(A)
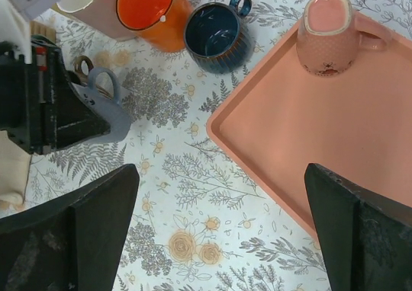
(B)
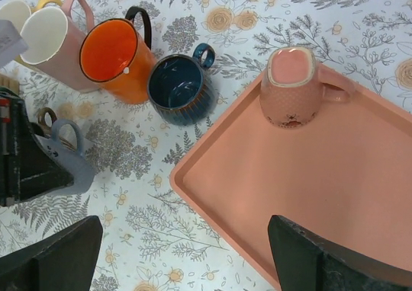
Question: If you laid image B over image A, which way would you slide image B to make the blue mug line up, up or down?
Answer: Up

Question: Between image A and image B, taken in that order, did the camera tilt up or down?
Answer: Up

